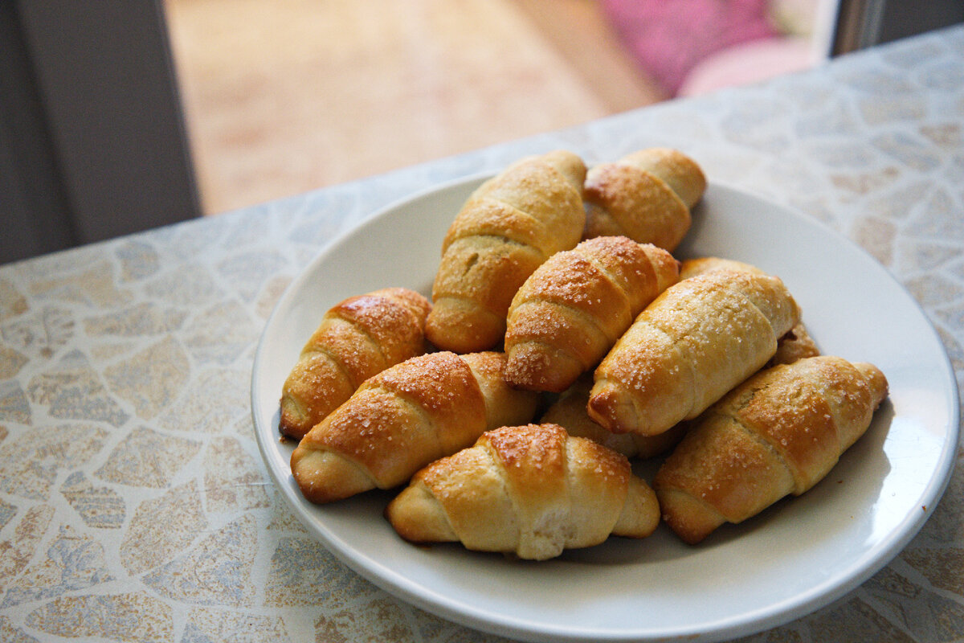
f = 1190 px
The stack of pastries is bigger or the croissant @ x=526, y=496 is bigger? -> stack of pastries
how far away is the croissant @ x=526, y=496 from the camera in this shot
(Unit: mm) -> 441
